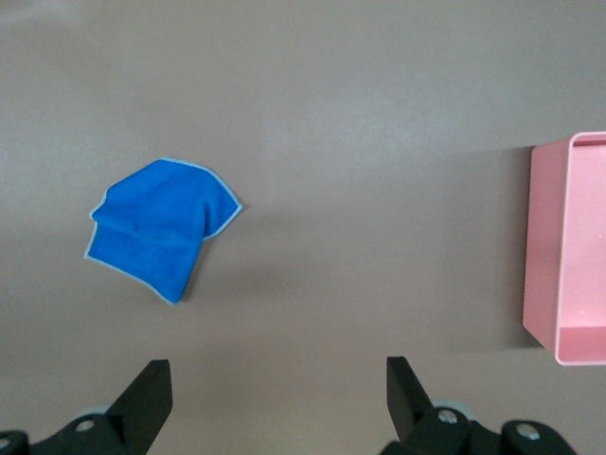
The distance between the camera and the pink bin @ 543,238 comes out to 21.1 in.
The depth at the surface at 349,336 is 24.6 in.
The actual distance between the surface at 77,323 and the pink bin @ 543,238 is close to 30.6 in.
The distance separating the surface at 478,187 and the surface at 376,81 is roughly 9.0 in.
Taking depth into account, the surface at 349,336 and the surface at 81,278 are 18.6 in apart.
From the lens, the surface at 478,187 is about 22.6 in away.
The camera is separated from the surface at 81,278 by 24.7 in.
